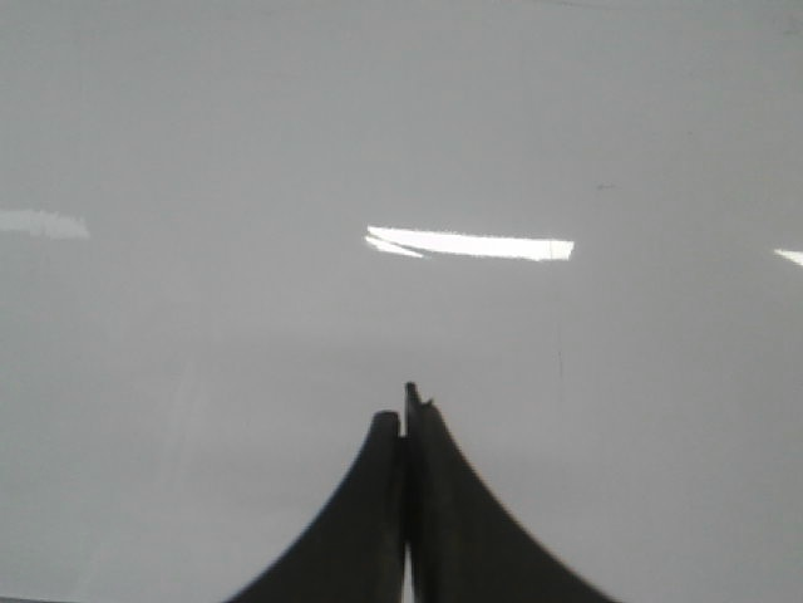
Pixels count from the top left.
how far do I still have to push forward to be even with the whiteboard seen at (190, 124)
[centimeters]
26.3 centimetres
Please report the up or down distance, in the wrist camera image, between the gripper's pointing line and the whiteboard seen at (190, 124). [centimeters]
Up by 3.3 centimetres
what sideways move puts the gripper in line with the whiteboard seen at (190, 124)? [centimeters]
Left by 12.3 centimetres
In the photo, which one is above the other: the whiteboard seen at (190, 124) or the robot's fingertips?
The whiteboard seen at (190, 124)
